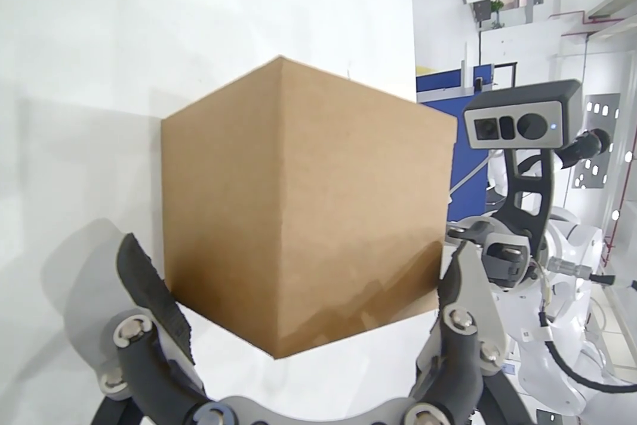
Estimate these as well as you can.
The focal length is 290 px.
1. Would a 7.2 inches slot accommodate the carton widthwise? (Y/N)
Y
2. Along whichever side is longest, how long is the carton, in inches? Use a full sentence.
The longest visible dimension of the carton is 4.9 inches.
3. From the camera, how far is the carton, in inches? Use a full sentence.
The depth at the carton is 3.3 inches.
